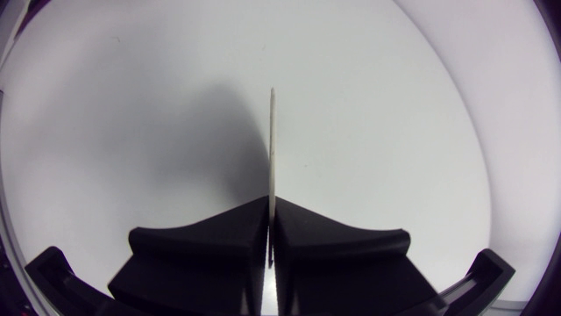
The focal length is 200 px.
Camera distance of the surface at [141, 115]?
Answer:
14.8 centimetres
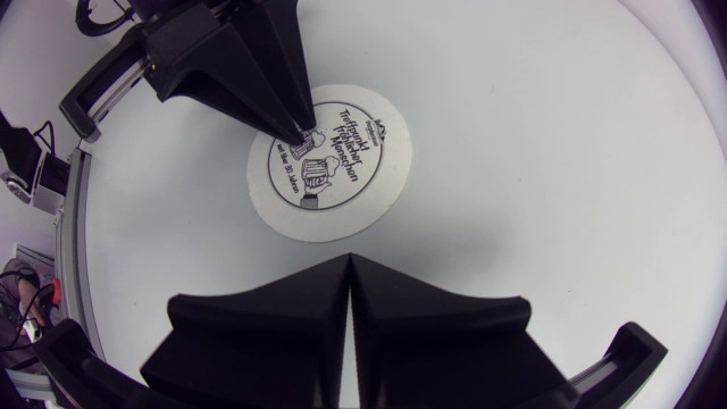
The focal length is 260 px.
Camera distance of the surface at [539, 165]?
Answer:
11.8 centimetres
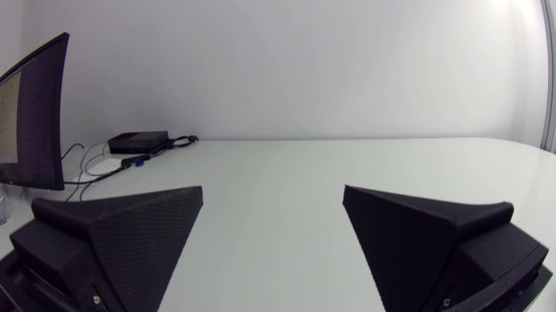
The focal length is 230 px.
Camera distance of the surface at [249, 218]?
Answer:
40.2 centimetres
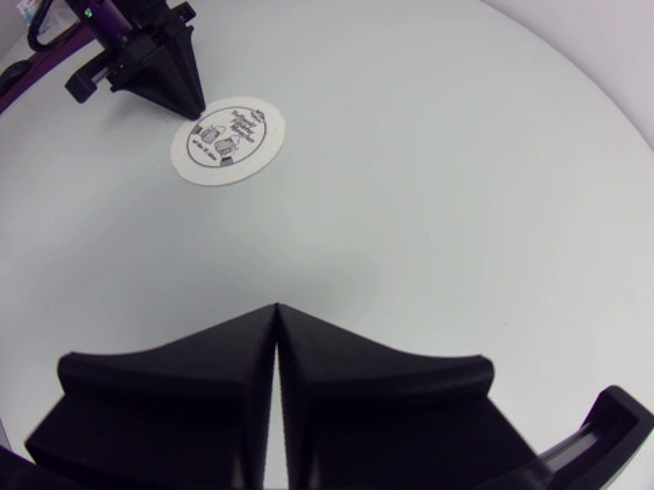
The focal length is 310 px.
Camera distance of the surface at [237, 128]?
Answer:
24.3 centimetres
